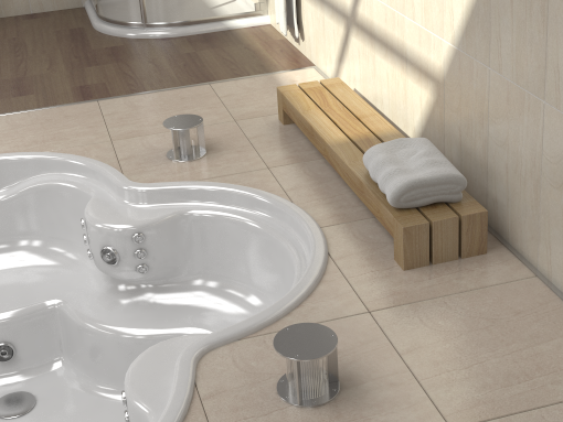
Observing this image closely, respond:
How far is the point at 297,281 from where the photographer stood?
113 inches

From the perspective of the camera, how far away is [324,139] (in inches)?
131

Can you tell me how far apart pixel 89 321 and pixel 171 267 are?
34cm

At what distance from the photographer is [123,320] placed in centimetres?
339

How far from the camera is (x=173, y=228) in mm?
3337

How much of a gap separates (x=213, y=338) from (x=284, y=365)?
20 cm

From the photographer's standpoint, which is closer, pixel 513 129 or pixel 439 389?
pixel 439 389

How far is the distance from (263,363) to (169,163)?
4.28 ft

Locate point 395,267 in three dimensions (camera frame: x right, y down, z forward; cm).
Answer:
(33, 16, 282)

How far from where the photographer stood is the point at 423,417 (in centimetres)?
223

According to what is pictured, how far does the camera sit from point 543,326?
8.26ft

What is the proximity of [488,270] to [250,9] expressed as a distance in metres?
2.75

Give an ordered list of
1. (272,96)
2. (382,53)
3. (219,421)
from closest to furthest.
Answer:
(219,421)
(382,53)
(272,96)

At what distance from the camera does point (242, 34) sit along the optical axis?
197 inches

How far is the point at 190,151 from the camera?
11.8ft

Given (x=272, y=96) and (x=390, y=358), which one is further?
(x=272, y=96)

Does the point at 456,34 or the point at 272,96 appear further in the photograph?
the point at 272,96

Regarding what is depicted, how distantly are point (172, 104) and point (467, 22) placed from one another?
1.63 metres

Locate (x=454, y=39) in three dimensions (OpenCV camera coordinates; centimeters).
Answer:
(53, -53, 299)

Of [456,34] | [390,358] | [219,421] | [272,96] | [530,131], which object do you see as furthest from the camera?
[272,96]

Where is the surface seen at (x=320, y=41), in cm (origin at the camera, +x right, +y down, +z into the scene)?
(18, -76, 433)

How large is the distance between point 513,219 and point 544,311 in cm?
35

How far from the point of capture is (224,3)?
199 inches
